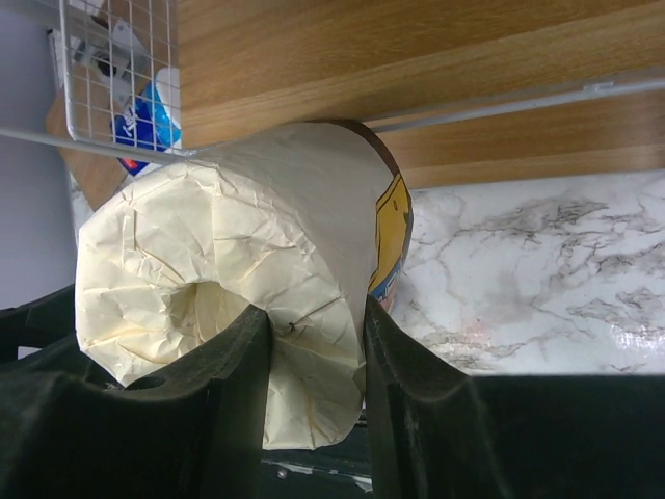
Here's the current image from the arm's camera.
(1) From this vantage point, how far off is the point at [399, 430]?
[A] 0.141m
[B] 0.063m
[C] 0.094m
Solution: B
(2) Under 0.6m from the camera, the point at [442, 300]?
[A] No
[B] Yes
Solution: B
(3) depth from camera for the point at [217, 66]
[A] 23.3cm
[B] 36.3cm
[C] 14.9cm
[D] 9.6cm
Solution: A
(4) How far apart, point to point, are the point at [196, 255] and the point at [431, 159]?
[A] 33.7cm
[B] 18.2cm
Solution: A
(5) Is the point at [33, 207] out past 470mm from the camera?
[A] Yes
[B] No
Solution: A
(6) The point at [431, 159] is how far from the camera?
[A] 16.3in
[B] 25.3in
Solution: A
